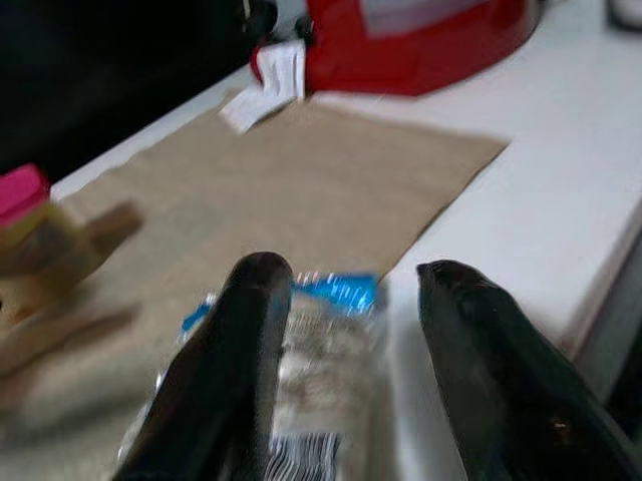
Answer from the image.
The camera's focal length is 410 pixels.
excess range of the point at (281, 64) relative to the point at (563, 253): 21.2 cm
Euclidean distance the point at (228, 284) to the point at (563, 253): 16.1 cm
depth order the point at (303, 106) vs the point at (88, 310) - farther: the point at (303, 106)
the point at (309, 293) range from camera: 18.1 cm
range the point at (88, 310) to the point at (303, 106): 25.2 cm
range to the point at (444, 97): 32.7 cm
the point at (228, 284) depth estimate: 8.3 cm
